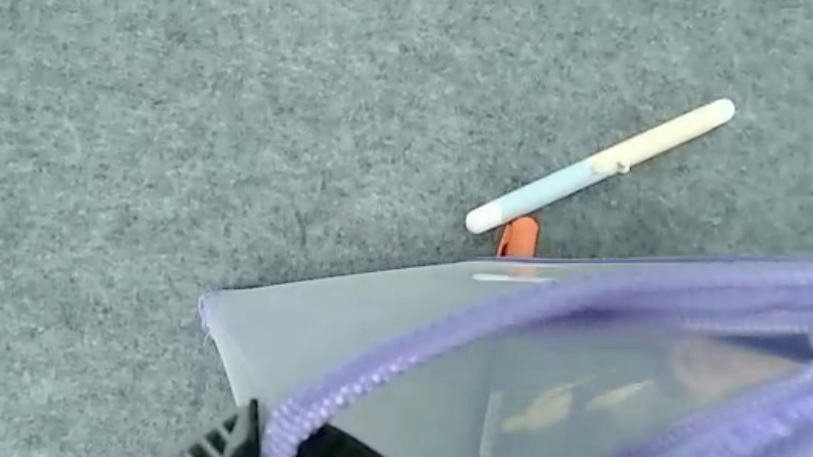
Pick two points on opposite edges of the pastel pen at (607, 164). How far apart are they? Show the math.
True size ≈ 14.2 cm
Endpoints: (466, 227), (733, 108)
Size in pixels = √((733 − 466)² + (227 − 108)²) = 292 px
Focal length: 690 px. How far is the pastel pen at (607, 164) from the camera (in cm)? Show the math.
Depth = focal length × true size ÷ size in pixels = 690 × 14.2 ÷ 292 = 33.6 cm
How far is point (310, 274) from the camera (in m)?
0.31
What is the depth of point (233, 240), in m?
0.32
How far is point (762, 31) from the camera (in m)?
0.35
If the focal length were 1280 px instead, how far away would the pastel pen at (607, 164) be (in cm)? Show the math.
Depth = focal length × true size ÷ size in pixels = 1280 × 14.2 ÷ 292 = 62.2 cm
